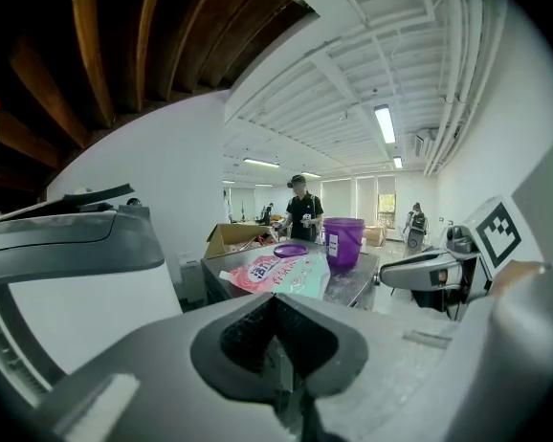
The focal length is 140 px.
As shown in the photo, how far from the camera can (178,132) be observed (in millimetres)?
1071

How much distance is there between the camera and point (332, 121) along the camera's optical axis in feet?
7.224

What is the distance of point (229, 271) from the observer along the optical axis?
0.459 metres

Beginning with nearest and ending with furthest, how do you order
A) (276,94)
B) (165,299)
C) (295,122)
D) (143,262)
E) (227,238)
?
1. (143,262)
2. (165,299)
3. (227,238)
4. (276,94)
5. (295,122)

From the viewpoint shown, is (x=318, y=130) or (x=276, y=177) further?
(x=276, y=177)

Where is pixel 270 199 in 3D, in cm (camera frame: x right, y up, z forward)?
(-22.3, 78.1, 518.7)

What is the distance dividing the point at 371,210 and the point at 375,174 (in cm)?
131.7

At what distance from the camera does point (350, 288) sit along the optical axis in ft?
1.125

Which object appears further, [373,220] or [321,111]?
[373,220]

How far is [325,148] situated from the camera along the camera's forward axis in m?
3.460

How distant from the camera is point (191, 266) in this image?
916 mm

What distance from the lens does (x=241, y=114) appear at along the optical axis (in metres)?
1.986

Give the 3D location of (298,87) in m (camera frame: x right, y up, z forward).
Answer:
(0.281, 1.681, 1.429)

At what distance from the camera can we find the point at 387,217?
4354 mm

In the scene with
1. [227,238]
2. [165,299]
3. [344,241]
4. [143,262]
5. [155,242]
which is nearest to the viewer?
[143,262]

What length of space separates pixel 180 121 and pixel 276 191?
4.290 meters

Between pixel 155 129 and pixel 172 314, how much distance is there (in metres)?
1.474

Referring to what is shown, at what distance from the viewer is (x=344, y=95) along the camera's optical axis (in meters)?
1.290

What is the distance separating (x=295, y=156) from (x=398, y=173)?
354.5 cm

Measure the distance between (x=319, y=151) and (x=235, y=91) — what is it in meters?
2.924

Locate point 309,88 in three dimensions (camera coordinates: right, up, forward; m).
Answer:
(0.430, 1.684, 1.436)

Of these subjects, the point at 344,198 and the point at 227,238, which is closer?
the point at 227,238

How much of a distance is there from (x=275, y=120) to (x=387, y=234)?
491.0 centimetres
